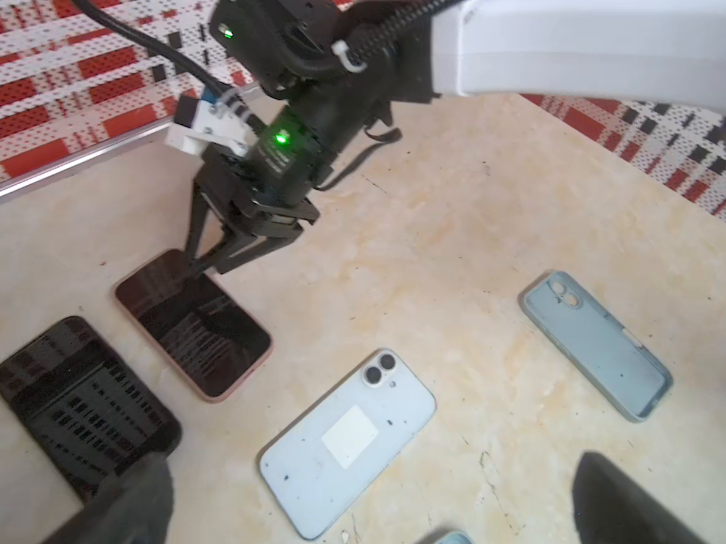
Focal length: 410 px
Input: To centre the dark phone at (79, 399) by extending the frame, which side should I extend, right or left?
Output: left
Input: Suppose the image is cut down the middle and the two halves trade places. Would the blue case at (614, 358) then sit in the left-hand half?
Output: yes
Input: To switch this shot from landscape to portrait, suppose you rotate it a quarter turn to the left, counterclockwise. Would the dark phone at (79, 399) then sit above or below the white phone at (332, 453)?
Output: below
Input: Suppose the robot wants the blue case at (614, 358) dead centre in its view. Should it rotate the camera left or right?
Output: right
